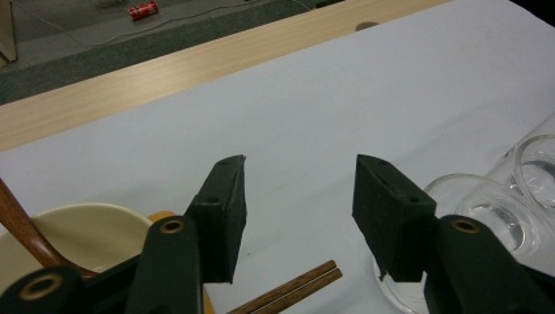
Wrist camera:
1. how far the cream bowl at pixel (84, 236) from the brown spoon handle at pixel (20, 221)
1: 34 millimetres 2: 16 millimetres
1
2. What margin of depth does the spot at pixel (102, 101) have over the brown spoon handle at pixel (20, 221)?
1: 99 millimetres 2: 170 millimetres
2
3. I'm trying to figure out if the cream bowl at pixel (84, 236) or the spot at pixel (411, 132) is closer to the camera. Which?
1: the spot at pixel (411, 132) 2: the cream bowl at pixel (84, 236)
2
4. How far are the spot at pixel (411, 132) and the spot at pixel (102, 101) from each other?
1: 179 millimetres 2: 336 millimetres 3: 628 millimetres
2
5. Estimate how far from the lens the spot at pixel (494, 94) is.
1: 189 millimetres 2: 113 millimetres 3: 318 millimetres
3
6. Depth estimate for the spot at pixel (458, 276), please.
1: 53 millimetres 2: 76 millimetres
1
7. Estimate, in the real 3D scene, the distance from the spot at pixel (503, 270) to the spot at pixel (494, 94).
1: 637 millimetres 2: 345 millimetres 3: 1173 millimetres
2
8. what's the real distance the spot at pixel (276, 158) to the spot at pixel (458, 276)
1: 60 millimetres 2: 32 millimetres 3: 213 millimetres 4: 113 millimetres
3
